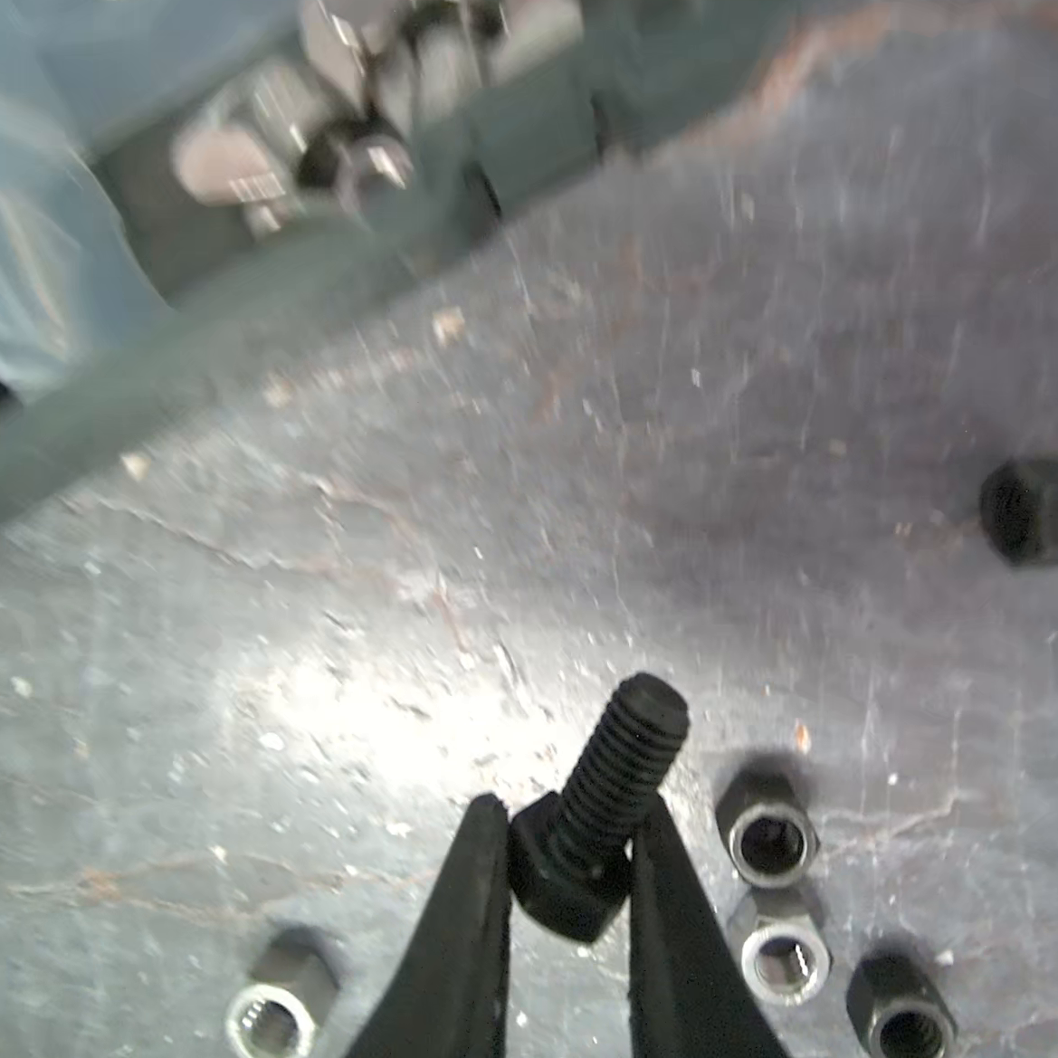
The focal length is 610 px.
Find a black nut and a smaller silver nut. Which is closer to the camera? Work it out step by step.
Black nut: at (1034, 498), depth ~ 12.5 cm
Smaller silver nut: at (769, 837), depth ~ 14.8 cm
Depths: 12.5 < 14.8
Closer: black nut
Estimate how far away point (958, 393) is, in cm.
14.1
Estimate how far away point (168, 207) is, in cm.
14.7
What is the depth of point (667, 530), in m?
0.149
